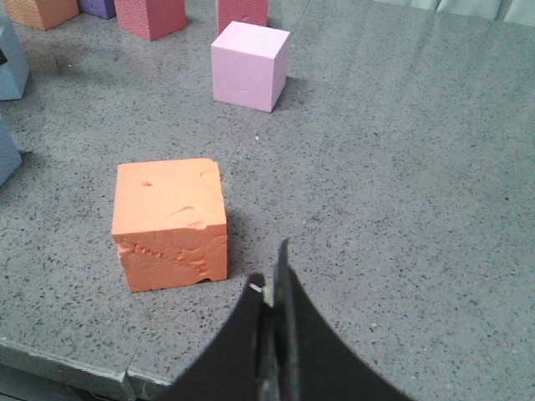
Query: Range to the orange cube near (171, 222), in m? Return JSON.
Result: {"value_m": 0.23}
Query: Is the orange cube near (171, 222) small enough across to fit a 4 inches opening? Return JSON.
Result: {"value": true}
